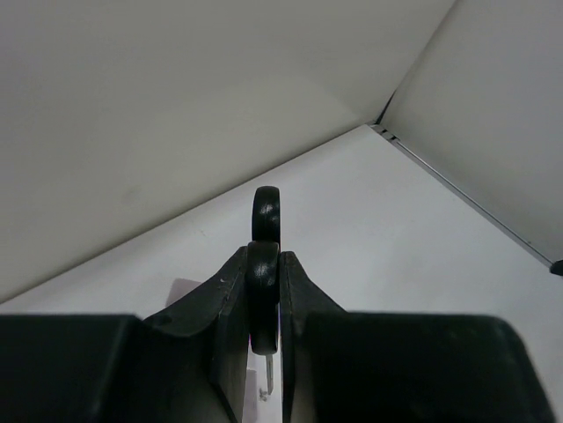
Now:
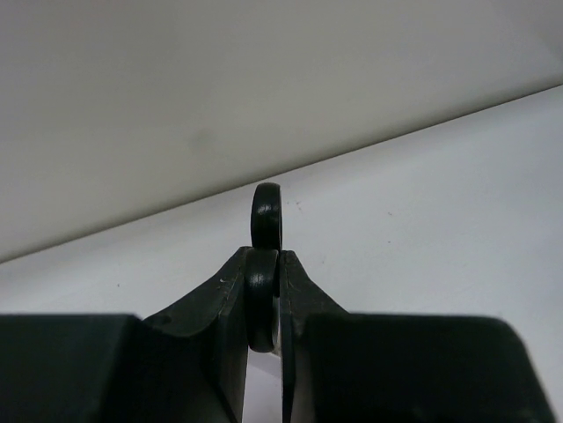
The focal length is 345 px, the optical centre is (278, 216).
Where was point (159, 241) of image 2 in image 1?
[105, 276]
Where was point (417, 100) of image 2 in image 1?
[271, 148]
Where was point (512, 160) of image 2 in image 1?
[337, 179]
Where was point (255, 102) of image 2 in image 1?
[169, 164]
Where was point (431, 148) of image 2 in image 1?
[286, 178]
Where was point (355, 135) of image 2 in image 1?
[235, 176]
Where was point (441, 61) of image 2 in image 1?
[280, 124]
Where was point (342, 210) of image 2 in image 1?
[236, 229]
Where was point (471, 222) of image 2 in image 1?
[320, 222]
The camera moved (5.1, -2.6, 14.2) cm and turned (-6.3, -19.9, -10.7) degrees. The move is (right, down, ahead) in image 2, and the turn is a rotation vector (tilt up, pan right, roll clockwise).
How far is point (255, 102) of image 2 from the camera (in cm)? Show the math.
Same point in image 1: (169, 164)
Lens distortion: small
Without the rotation = (169, 164) rotated by (6.3, 19.9, 10.7) degrees = (305, 119)
Disparity in x = 305 - 255 = 50 px
Pixels from centre = 305 - 278 = 27 px
Depth = (focal length * move right - pixels from centre * move ahead) / disparity = (345 * 5.1 - 27 * 14.2) / 50 = (1759.5 - 383.4) / 50 = 1376.1 / 50 = 27.5 cm
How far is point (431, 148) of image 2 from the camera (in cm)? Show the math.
Same point in image 1: (286, 178)
Lens distortion: small
Without the rotation = (286, 178) rotated by (6.3, 19.9, 10.7) degrees = (425, 149)
Disparity in x = 425 - 431 = -6 px, too small to triangulate
Estimated depth: about 42.1 cm
